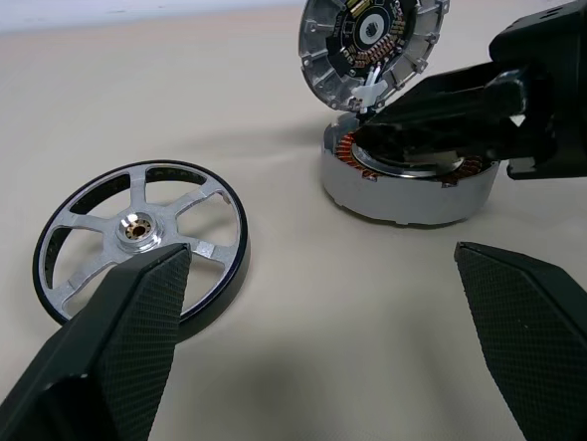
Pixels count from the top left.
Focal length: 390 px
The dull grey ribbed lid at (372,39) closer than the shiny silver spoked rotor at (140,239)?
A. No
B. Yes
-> A
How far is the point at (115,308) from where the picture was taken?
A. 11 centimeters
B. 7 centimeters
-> B
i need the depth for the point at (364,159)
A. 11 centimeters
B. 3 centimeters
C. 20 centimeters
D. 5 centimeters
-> C
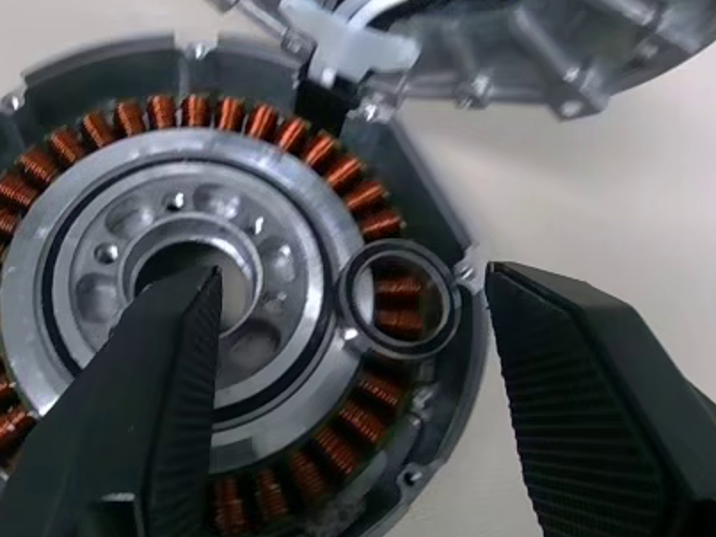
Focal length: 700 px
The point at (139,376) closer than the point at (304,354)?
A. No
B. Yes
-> B
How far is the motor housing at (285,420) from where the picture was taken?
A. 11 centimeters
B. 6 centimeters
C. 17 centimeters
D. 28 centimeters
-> A
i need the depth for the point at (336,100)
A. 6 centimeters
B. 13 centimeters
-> B
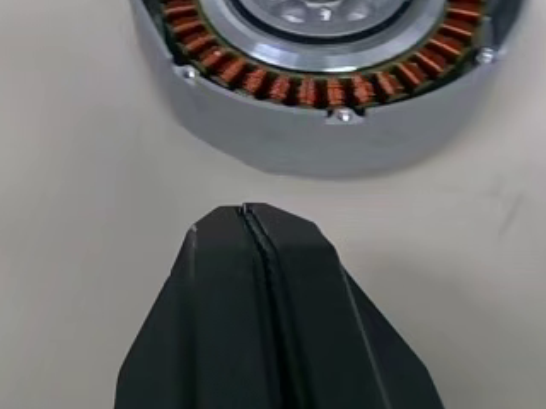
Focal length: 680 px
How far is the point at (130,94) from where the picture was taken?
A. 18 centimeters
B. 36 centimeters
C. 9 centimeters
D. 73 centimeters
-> A
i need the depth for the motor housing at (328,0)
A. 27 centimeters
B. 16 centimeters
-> B
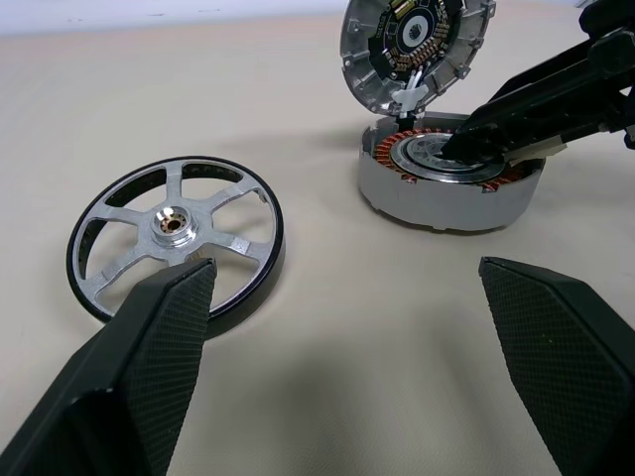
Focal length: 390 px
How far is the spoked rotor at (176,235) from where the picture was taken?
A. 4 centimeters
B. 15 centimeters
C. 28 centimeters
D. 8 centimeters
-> B
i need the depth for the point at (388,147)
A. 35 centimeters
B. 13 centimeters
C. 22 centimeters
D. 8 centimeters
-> C
